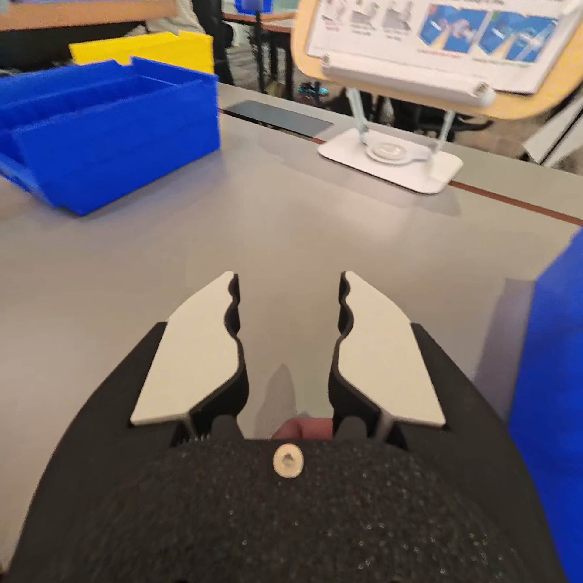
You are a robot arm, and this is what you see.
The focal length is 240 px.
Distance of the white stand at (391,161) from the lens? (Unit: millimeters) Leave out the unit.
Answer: 425
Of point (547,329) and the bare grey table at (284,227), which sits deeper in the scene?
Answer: bare grey table at (284,227)
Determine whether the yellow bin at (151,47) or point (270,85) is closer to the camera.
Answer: yellow bin at (151,47)
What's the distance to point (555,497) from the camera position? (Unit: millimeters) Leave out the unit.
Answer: 113
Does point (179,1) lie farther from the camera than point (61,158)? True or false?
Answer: true
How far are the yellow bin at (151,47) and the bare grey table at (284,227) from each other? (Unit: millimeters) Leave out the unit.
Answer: 536
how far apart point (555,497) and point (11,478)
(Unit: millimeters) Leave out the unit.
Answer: 304
